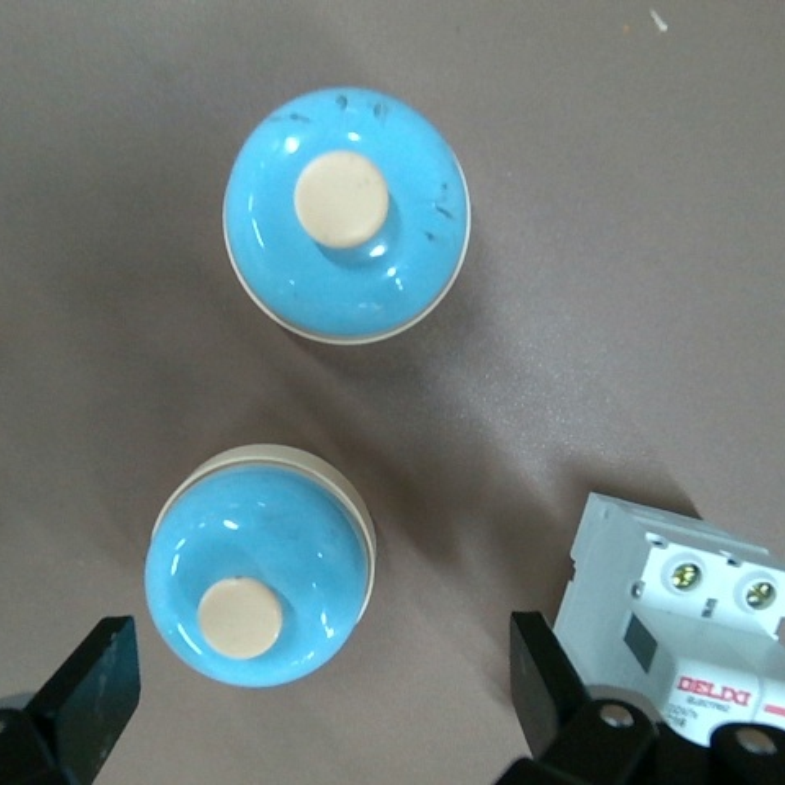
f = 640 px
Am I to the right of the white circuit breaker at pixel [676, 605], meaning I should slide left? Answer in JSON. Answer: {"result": false}
